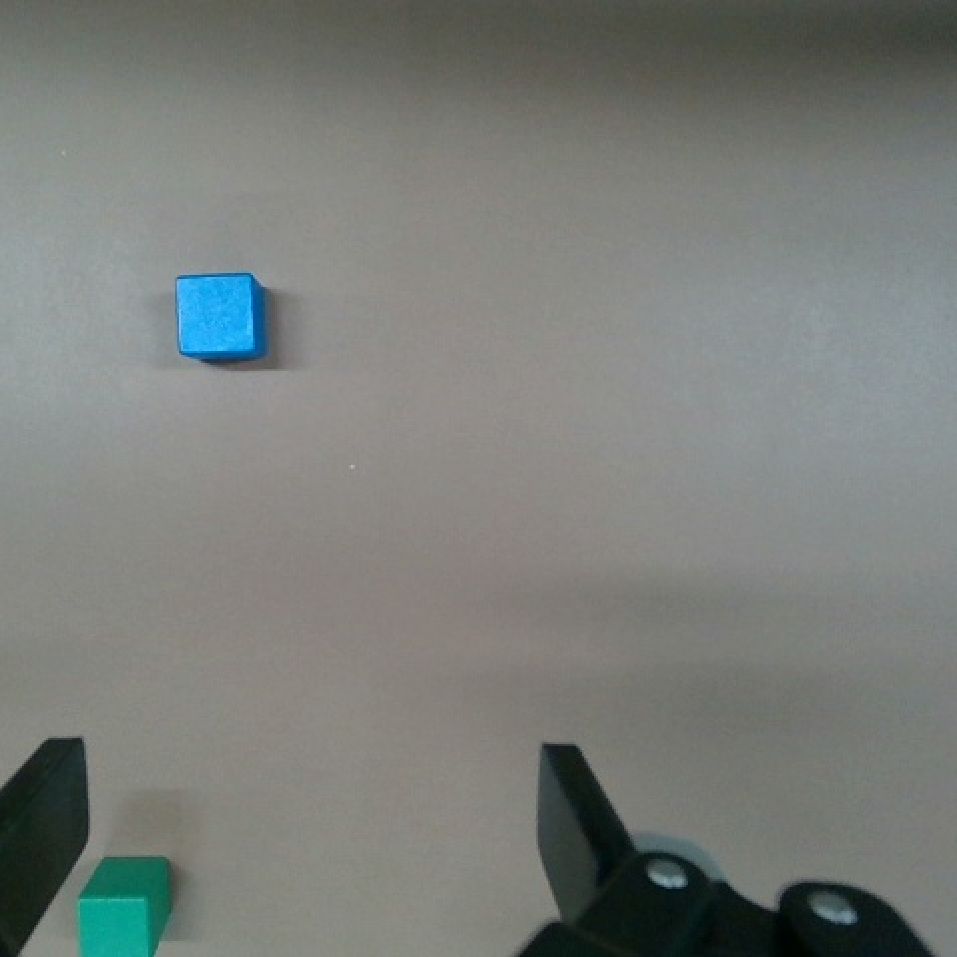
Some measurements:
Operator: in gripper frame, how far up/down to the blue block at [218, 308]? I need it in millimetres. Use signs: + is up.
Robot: 130
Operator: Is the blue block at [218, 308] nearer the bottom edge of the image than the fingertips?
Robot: no
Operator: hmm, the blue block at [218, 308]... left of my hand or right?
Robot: left
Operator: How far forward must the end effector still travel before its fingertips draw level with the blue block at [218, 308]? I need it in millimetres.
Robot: 337
